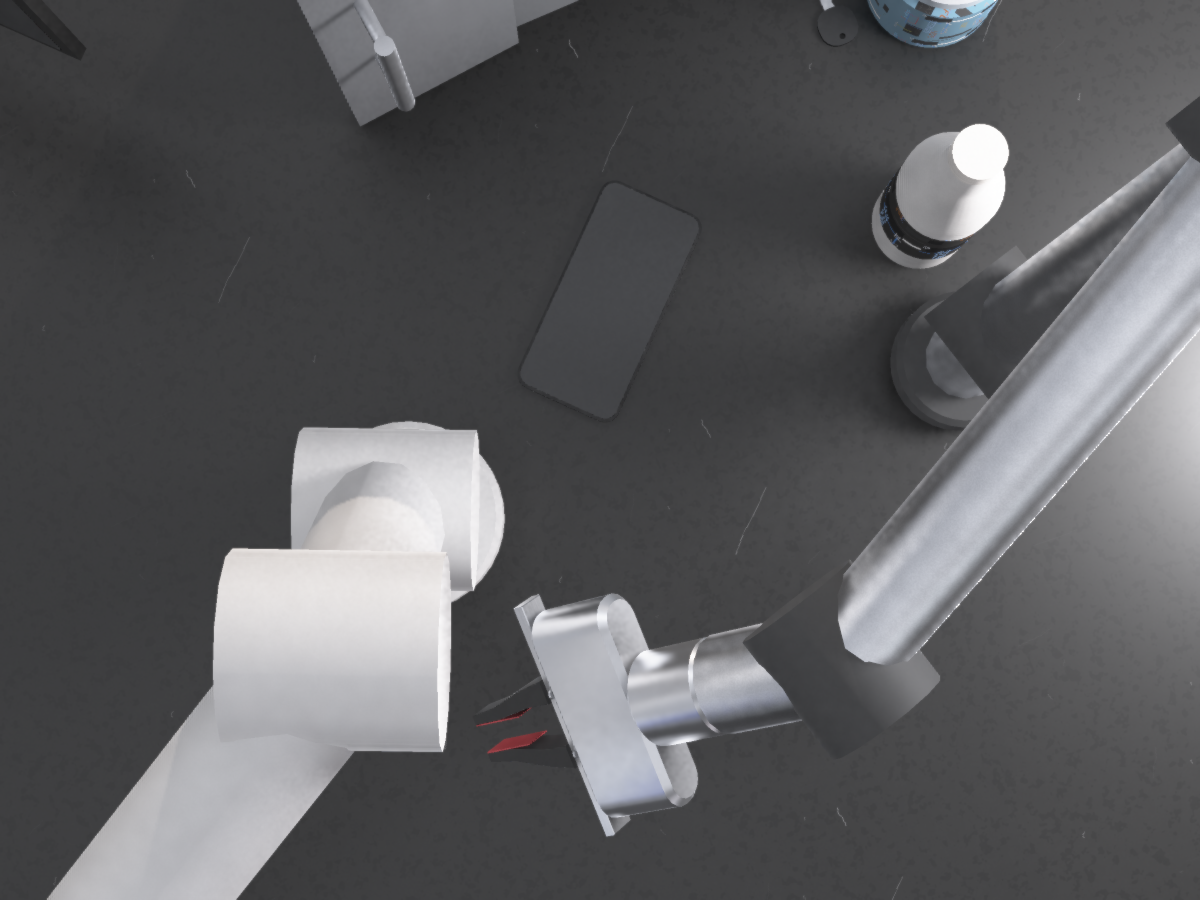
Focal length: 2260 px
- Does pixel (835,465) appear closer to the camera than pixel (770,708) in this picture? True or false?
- false
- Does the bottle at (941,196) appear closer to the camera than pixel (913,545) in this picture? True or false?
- false
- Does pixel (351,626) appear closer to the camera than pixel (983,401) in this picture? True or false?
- true
